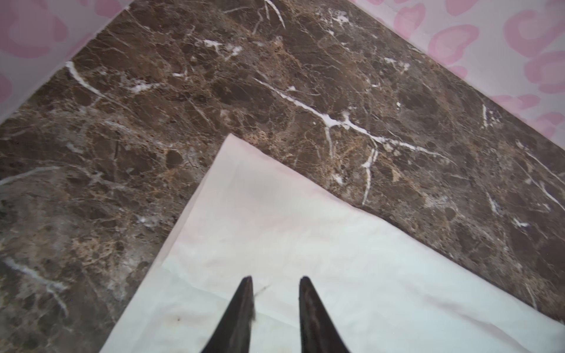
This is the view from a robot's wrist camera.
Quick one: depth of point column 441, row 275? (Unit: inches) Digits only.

8.8

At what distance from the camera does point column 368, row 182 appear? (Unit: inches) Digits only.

9.2

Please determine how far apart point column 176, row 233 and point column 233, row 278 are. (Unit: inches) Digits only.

2.5

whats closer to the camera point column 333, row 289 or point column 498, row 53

point column 333, row 289

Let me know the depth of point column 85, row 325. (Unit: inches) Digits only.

5.8

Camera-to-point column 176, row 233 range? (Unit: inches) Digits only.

6.9

